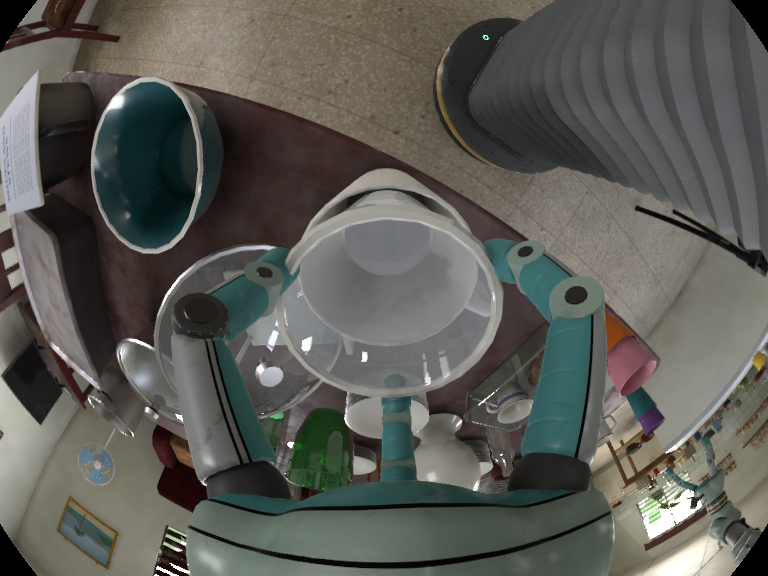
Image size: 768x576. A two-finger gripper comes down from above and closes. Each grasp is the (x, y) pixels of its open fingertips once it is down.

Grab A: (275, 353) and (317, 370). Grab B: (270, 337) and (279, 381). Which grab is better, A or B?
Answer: B

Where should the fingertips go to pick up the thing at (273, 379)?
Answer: [[254, 352], [295, 370]]

